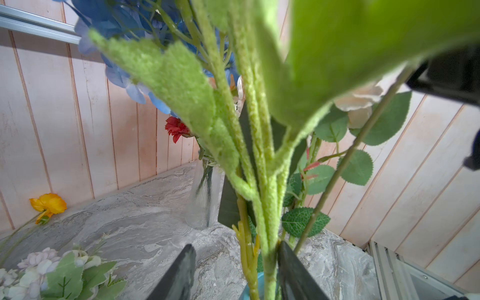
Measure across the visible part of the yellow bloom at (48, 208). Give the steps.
Real size ≈ 5.1 cm
Opposite edges: (44, 194), (51, 216)
Size in pixels = √((51 − 44)² + (216 − 194)²) = 23 px
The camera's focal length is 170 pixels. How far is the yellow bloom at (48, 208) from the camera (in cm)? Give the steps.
Depth = focal length × real size / size in pixels = 170 × 5.1 / 23 = 37.7 cm
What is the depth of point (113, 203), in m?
0.465
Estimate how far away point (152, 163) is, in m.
0.621
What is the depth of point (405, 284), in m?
0.454
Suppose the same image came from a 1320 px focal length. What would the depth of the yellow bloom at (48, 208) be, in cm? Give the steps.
Depth = focal length × real size / size in pixels = 1320 × 5.1 / 23 = 292.7 cm
